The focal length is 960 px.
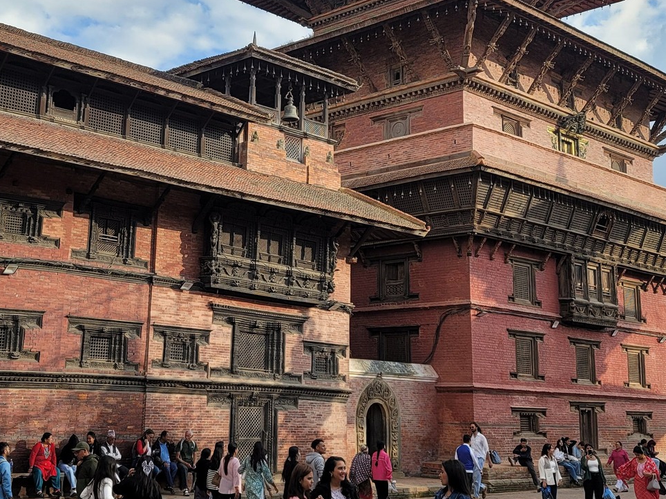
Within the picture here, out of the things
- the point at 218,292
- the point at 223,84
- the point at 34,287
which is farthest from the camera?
the point at 223,84

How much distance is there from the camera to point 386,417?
96.4 feet

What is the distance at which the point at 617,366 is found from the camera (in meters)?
37.1

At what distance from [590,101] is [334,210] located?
18.6m

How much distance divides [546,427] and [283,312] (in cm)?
1205

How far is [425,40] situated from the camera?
3508 centimetres

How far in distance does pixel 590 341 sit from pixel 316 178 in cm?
1337

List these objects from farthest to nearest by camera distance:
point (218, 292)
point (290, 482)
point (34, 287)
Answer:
point (218, 292) → point (34, 287) → point (290, 482)

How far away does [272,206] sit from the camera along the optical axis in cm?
2396

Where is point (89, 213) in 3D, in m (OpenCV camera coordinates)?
(-5.53, -0.81, 21.31)

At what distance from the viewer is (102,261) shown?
2147 cm

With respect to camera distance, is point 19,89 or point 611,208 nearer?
point 19,89

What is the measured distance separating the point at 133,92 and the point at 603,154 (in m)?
23.1

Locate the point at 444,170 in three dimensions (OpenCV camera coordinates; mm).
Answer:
(3604, -2610, 31414)

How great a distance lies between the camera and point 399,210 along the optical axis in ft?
107

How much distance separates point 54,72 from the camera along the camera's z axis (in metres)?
21.6

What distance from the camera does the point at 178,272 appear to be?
23.0 m

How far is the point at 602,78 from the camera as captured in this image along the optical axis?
1549 inches

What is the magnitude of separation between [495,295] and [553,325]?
342 centimetres

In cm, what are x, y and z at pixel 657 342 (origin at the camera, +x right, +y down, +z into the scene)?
(1291, 366, 3992)

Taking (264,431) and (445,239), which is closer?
(264,431)

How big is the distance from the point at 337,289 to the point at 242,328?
383cm

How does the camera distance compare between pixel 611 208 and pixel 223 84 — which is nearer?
pixel 223 84
